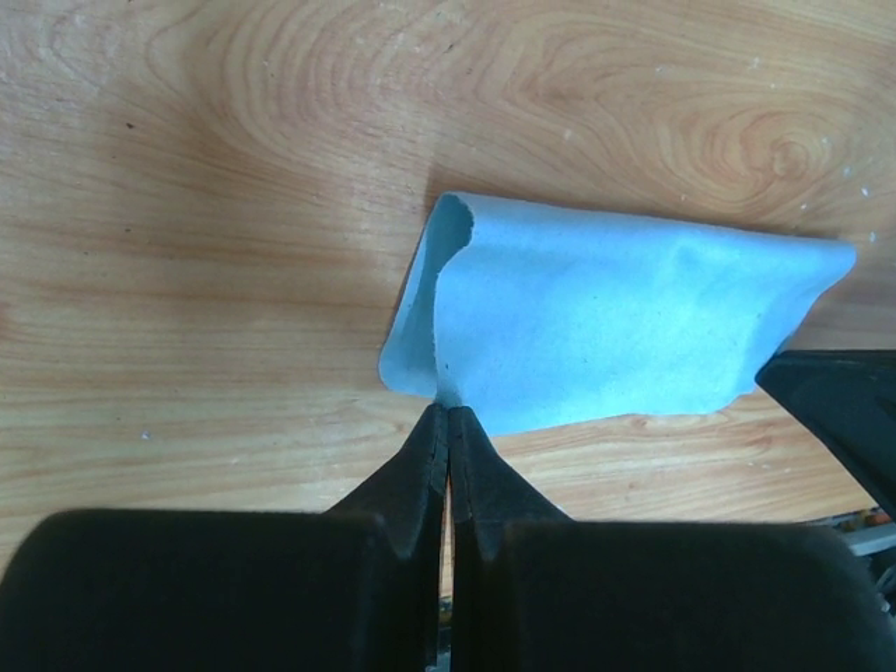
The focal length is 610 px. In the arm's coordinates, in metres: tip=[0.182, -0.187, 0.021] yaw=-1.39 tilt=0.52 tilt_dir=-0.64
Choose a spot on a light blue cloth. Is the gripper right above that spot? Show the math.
Light blue cloth: at (584, 315)
Spot straight below the gripper: (435, 393)
Error right in the image ≈ 0.043 m
Error up in the image ≈ 0.014 m
Image right, in the arm's axes = (cos(yaw), sin(yaw)) = (cos(-1.39), sin(-1.39)) = (0.180, -0.984)
Image up, in the arm's axes = (-sin(yaw), cos(yaw)) = (0.984, 0.180)
Move = error right × image right + error up × image up = 0.043 × (0.180, -0.984) + 0.014 × (0.984, 0.180) = (0.022, -0.040) m
Target = tip + move = (0.182, -0.187) + (0.022, -0.040) = (0.204, -0.227) m
Distance to move = √(0.022² + (-0.040)²) = 0.046 m
Lined up (within 0.02 m)? 0.046 ≥ 0.02, so no
